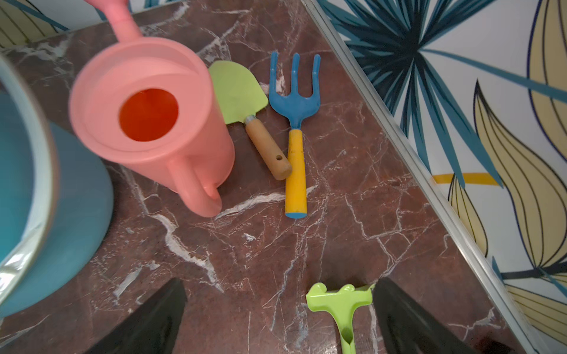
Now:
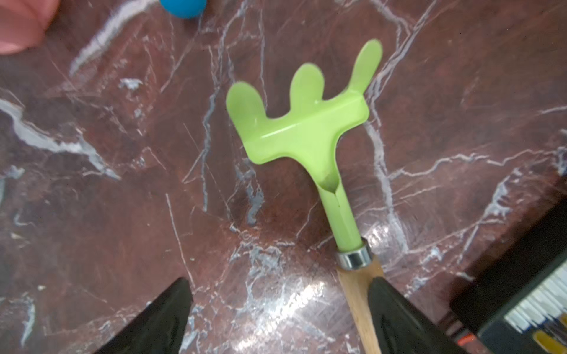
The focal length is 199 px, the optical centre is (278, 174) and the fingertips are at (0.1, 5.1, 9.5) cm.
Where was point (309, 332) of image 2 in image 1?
out of view
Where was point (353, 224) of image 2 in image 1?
out of view
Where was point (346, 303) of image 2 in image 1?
out of view
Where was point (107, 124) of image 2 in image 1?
[227, 255]
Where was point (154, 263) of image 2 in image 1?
out of view
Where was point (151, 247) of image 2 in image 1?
[228, 347]
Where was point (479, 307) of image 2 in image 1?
out of view
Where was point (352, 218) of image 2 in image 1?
out of view
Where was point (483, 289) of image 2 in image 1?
out of view
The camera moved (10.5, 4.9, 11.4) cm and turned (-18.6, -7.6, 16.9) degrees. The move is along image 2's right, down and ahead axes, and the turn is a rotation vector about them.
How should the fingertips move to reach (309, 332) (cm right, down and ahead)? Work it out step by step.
In image 1: out of view, so can't triangulate
Estimated depth ≈ 12.6 cm
Right of the camera ≈ 2.0 cm
Down from the camera ≈ 9.3 cm
Offset = (right, down, depth) - fingertips = (2.0, 9.3, 12.6) - (0.1, 5.1, 9.5) = (1.9, 4.2, 3.1) cm
Is that point where the fingertips would close? no
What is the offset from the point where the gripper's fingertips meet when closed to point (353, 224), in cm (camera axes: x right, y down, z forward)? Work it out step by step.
In image 1: out of view, so can't triangulate
Estimated depth ≈ 10.6 cm
Right of the camera ≈ 4.0 cm
Down from the camera ≈ 2.5 cm
Offset = (right, down, depth) - fingertips = (4.0, 2.5, 10.6) - (0.1, 5.1, 9.5) = (3.9, -2.6, 1.1) cm
Is that point where the fingertips would close? no
